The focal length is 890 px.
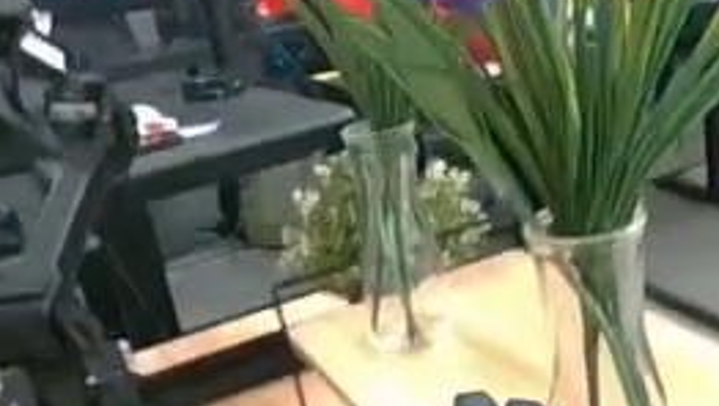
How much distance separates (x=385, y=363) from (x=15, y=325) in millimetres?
403

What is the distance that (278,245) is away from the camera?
12.051ft

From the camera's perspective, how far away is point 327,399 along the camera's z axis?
2.756ft

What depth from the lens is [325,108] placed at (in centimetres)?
149.2

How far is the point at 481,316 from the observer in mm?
600

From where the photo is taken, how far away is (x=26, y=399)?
0.872m

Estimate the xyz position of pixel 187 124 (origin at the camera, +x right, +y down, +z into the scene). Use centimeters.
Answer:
(-27.8, -12.6, 150.9)

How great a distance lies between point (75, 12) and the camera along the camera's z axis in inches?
61.68

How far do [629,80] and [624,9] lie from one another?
2.3cm

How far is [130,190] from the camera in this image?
1.304m

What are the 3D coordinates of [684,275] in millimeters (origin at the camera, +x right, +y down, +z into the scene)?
(1097, 244, 2910)

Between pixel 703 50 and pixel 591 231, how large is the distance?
0.241 ft

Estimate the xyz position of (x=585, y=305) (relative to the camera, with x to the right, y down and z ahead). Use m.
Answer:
(0.085, 0.038, 0.324)

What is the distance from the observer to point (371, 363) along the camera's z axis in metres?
0.564

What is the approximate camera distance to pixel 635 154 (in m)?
0.291

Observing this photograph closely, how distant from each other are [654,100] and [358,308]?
0.392 m

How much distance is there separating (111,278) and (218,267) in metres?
2.355

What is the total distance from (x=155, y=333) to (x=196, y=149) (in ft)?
0.925
